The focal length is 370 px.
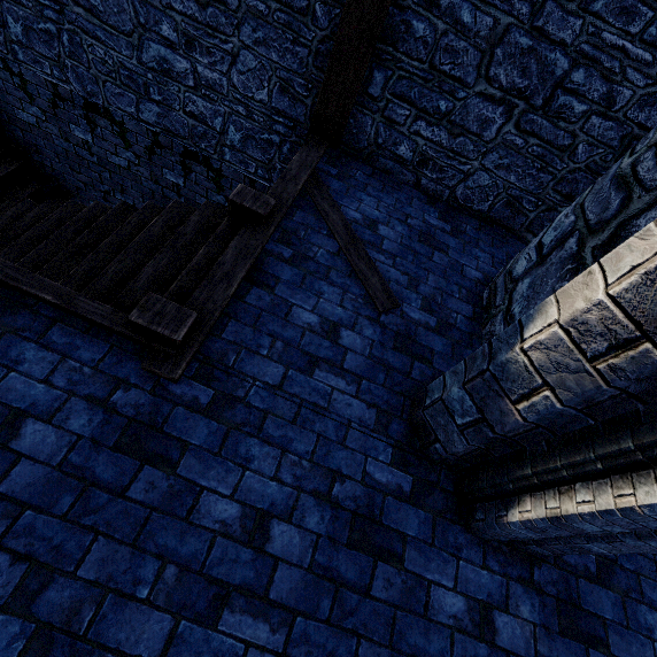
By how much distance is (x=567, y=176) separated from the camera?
398 centimetres

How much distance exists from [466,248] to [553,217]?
119cm

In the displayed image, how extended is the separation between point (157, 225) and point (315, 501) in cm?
286

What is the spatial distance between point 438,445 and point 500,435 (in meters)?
0.53

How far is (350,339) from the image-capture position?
121 inches

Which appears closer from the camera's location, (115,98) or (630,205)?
(630,205)

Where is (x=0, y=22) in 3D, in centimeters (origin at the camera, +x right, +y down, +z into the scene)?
(-416, -389, 452)

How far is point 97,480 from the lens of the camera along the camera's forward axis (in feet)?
6.75

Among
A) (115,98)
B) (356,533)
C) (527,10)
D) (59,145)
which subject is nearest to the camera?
(356,533)

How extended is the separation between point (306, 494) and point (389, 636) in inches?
34.0

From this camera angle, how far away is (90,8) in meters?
4.08

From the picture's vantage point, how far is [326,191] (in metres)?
3.93

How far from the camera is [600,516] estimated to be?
68.3 inches

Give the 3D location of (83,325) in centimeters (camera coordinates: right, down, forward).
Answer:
(-163, -3, 245)

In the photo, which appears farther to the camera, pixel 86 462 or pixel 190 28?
pixel 190 28

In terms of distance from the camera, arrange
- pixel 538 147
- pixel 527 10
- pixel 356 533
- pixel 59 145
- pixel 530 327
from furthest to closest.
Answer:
pixel 59 145, pixel 538 147, pixel 527 10, pixel 356 533, pixel 530 327

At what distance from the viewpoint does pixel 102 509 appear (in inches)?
78.9

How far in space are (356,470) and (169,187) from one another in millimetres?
5369

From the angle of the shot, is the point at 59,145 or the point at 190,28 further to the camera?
the point at 59,145

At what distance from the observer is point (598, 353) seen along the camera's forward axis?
1561 millimetres

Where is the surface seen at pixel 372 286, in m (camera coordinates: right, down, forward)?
(0.42, -0.40, 3.42)

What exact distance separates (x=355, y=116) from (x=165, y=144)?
2865 mm

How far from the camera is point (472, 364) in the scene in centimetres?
228
